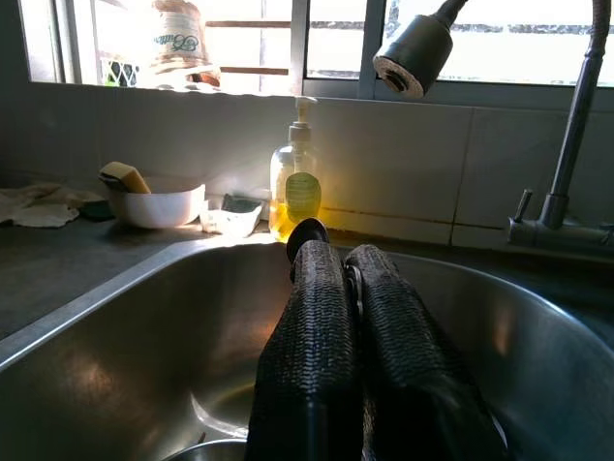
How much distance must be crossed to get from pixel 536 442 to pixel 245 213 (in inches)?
17.12

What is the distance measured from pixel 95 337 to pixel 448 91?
21.34 inches

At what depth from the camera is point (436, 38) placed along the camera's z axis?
29.4cm

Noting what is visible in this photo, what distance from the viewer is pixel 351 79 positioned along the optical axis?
61.7 cm

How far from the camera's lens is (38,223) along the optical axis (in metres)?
0.55

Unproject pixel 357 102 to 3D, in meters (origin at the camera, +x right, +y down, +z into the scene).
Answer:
(0.072, -0.180, 0.547)

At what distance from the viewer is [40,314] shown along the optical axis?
0.33 meters

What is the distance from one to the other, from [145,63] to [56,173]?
1.048 ft

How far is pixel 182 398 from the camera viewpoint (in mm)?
479

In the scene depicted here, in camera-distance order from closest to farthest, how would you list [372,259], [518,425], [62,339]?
[372,259] → [62,339] → [518,425]

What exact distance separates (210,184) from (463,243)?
39.8cm

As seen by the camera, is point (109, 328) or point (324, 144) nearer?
point (109, 328)

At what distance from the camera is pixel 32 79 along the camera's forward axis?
68.0 centimetres

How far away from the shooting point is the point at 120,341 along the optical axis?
0.37 metres

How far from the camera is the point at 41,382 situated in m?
0.29

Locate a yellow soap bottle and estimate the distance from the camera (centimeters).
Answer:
(295, 186), 51.7 centimeters

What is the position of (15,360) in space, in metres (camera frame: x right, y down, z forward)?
(-0.201, 0.090, 0.271)

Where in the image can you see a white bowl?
[157, 204]

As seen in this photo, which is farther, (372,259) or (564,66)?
(564,66)
